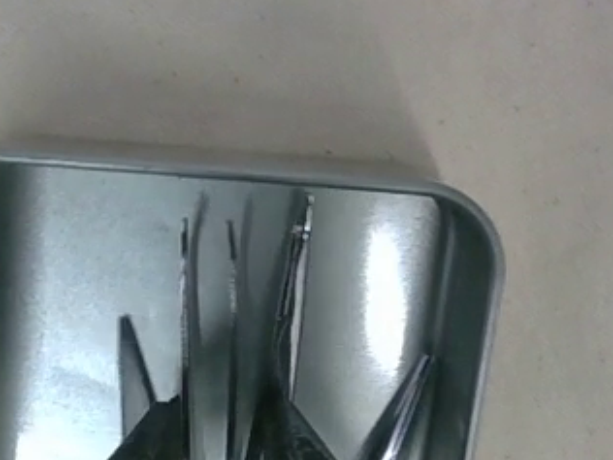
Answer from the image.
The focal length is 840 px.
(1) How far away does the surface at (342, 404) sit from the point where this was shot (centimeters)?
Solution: Approximately 15.4 centimeters.
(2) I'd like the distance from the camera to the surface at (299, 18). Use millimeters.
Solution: Approximately 142 millimeters.
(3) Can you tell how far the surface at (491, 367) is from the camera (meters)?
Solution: Approximately 0.153 meters.
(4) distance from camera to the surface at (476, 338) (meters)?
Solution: Approximately 0.147 meters.
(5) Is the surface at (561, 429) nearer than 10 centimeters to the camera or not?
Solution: Nope.
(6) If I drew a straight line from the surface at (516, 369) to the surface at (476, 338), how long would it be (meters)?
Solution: Approximately 0.013 meters.
